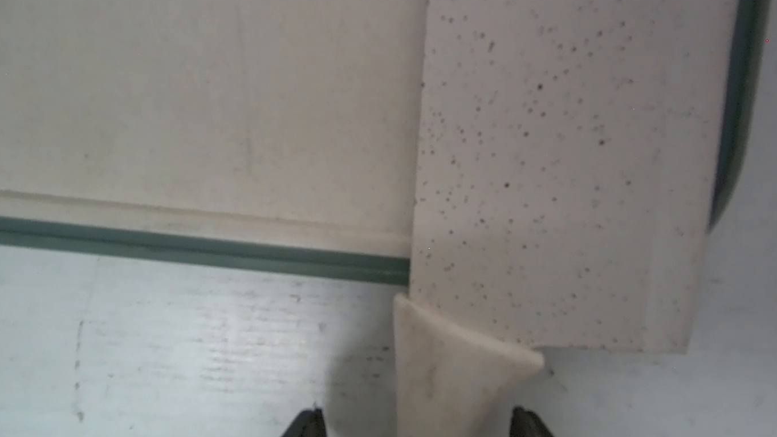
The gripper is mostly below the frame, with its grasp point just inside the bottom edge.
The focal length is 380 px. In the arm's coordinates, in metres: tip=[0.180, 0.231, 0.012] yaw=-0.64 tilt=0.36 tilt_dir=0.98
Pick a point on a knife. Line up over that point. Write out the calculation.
Knife: at (570, 110)
Spot straight below the gripper: (408, 433)
Offset right in the picture ≈ 0.034 m
Offset up in the picture ≈ 0.073 m
Picture right, in the arm's axes = (cos(yaw), sin(yaw)) = (cos(-0.64), sin(-0.64)) = (0.802, -0.597)
Picture up, in the arm's axes = (-sin(yaw), cos(yaw)) = (0.597, 0.802)
Move = offset right × picture right + offset up × picture up = 0.034 × (0.802, -0.597) + 0.073 × (0.597, 0.802) = (0.071, 0.038) m
Goal = tip + move = (0.180, 0.231) + (0.071, 0.038) = (0.251, 0.269) m
Distance to move = √(0.071² + 0.038²) = 0.081 m
Lined up to begin with (within 0.02 m)? 0.081 ≥ 0.02, so no
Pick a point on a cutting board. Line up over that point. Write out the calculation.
Cutting board: at (156, 50)
Spot straight below the gripper: (408, 433)
Offset right in the picture ≈ -0.061 m
Offset up in the picture ≈ 0.087 m
Picture right, in the arm's axes = (cos(yaw), sin(yaw)) = (cos(-0.64), sin(-0.64)) = (0.802, -0.597)
Picture up, in the arm's axes = (-sin(yaw), cos(yaw)) = (0.597, 0.802)
Move = offset right × picture right + offset up × picture up = -0.061 × (0.802, -0.597) + 0.087 × (0.597, 0.802) = (0.003, 0.106) m
Goal = tip + move = (0.180, 0.231) + (0.003, 0.106) = (0.183, 0.337) m
Distance to move = √(0.003² + 0.106²) = 0.106 m
Lined up to begin with (within 0.02 m)? 0.106 ≥ 0.02, so no
